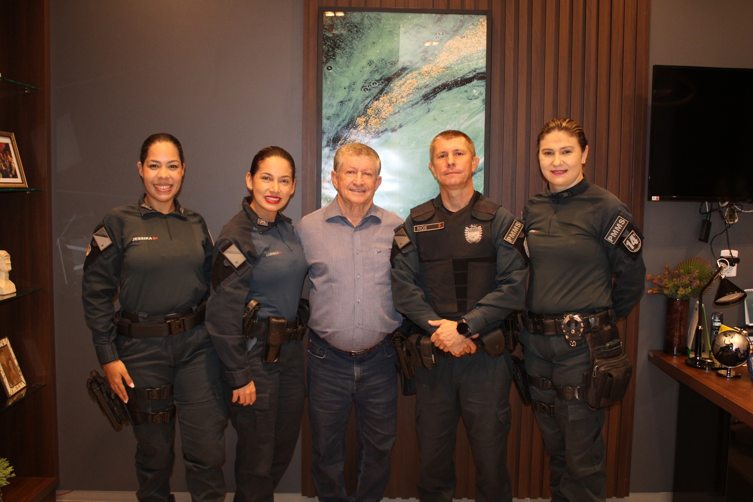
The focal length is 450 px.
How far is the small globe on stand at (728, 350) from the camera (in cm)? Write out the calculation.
Edges: (730, 328), (730, 378)
Real size ≈ 26.8 cm
Size in pixels = 378 - 328 = 50 px
Distance from the camera = focal length * real size / size in pixels = 450 * 26.8 / 50 = 241.2 cm
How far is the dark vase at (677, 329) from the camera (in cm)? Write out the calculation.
Edges: (678, 298), (674, 355)
Real size ≈ 35.4 cm
Size in pixels = sqrt((678 - 674)^2 + (355 - 298)^2) = 57 px
Distance from the camera = focal length * real size / size in pixels = 450 * 35.4 / 57 = 279.5 cm
